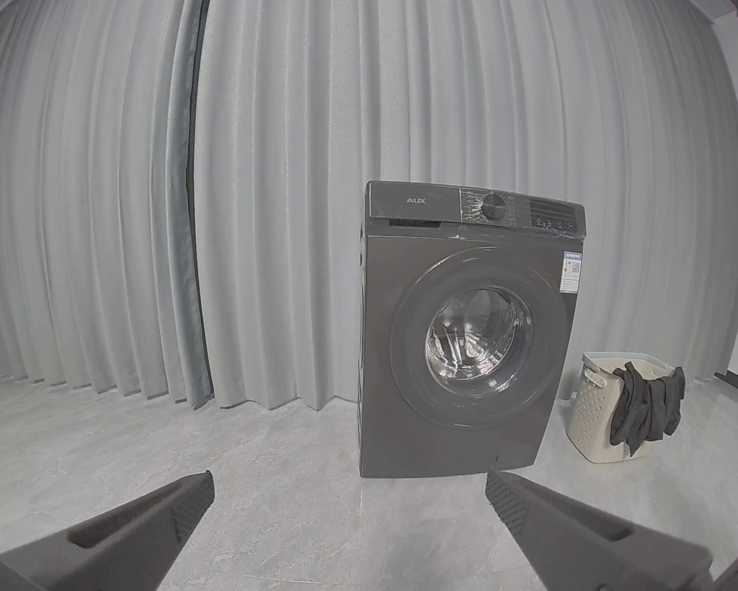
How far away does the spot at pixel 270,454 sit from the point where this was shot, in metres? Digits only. 0.882
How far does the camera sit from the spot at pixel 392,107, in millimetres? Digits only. 1066
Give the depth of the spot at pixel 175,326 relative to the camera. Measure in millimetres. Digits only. 1017
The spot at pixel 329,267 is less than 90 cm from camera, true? No.
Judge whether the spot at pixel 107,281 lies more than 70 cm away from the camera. Yes.
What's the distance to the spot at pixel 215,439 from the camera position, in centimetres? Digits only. 92.7
